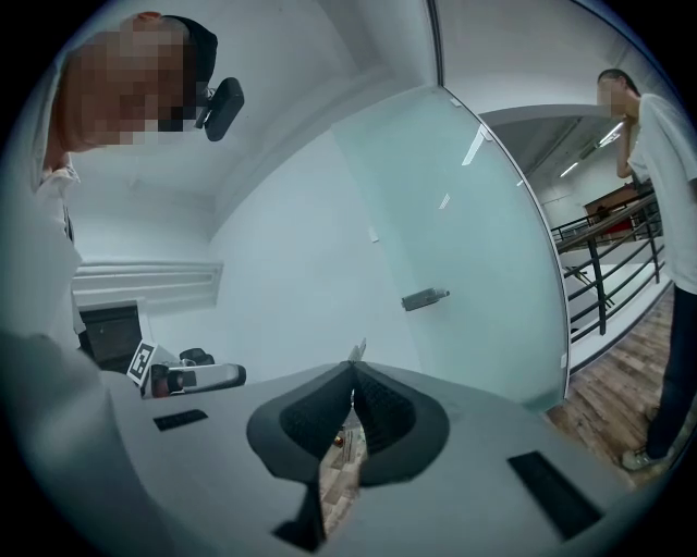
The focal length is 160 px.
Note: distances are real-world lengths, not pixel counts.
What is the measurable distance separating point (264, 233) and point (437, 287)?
4.670 ft

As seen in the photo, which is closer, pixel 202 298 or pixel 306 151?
pixel 306 151

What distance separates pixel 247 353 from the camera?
1459mm

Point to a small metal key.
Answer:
[357,350]

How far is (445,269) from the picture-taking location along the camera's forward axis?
75.0 centimetres

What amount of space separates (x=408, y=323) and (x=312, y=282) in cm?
67.8

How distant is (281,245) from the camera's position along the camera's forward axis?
1.256 meters

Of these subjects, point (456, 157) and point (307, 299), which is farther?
point (307, 299)

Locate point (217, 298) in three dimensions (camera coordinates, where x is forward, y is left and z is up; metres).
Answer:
(1.749, 1.677, -0.248)

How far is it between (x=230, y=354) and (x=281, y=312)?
3.805 ft

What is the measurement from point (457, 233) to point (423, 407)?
891 mm

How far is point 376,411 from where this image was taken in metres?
0.077

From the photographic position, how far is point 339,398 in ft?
0.279

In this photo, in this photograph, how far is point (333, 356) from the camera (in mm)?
1036

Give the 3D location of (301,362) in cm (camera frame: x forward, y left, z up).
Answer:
(115.4, 37.2, -64.3)

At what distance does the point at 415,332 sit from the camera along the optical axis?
0.813 m

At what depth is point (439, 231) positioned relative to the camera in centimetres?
76.1

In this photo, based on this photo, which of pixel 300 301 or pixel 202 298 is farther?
pixel 202 298
